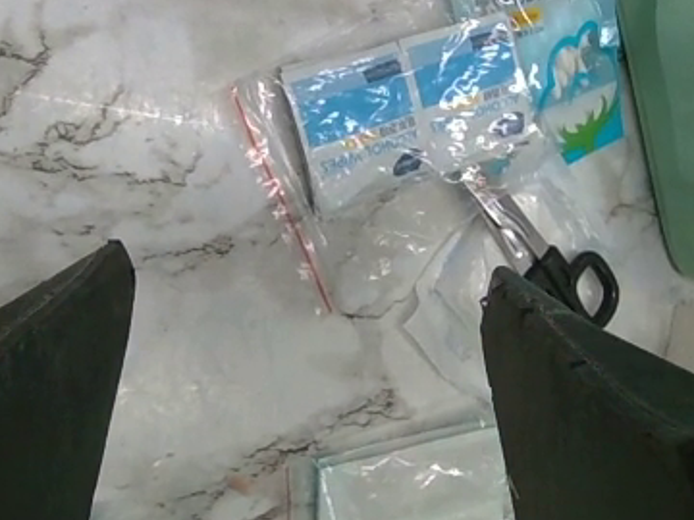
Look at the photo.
From where the picture was taken, the point at (683, 293) is about 0.424 m away.
The point at (675, 131) has a depth from the camera of 0.350 m.
From where the picture was taken, the point at (556, 384) is about 0.106 m away.
The camera sees the point at (459, 467) at a depth of 0.324 m.
In the real scene, the point at (683, 293) and the point at (517, 287) are separated by 0.333 m, point to point.
The point at (411, 8) lies at roughly 0.285 m from the camera.
